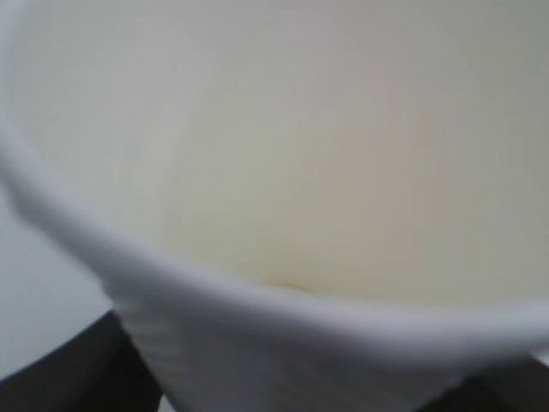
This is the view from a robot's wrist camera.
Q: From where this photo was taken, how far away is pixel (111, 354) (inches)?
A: around 3.0 inches
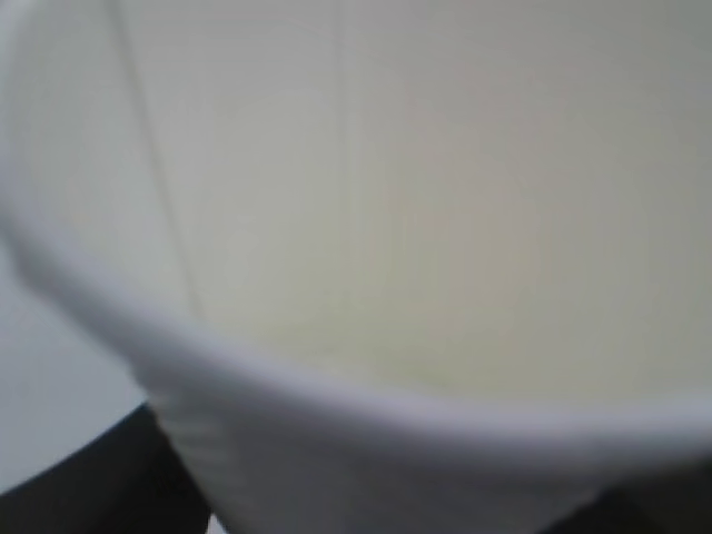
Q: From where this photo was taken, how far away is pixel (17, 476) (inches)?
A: around 9.0 inches
